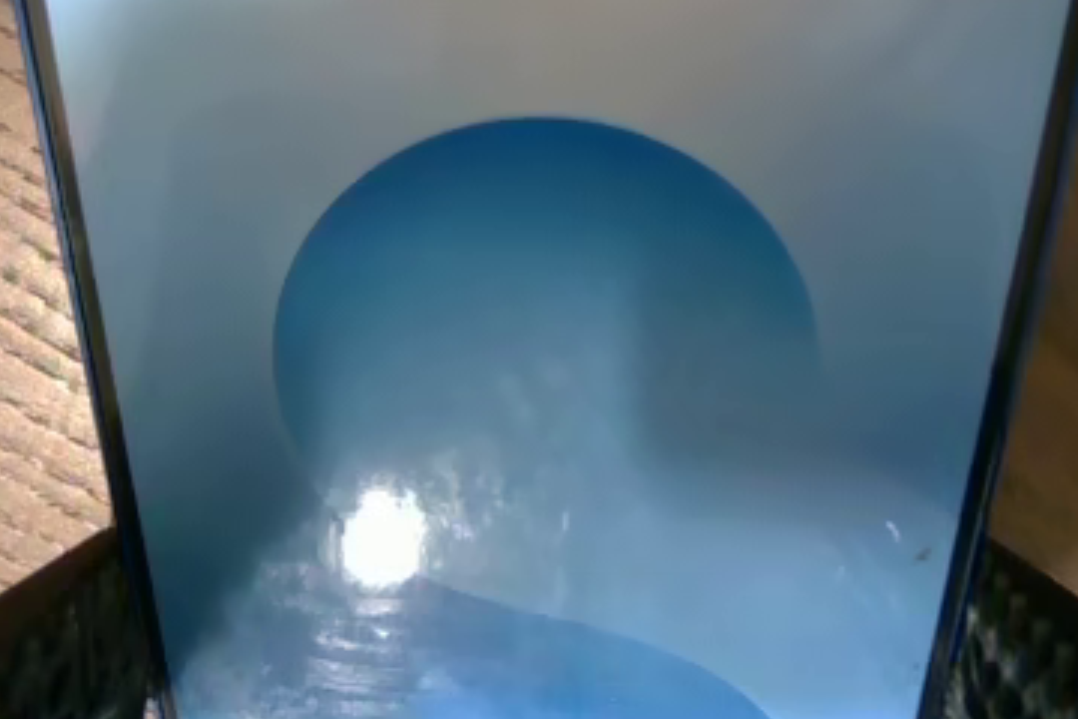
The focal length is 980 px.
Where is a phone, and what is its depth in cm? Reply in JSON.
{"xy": [558, 16], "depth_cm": 6.6}
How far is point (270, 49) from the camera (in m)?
0.068
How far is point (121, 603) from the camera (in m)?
0.086
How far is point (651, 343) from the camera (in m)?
0.075
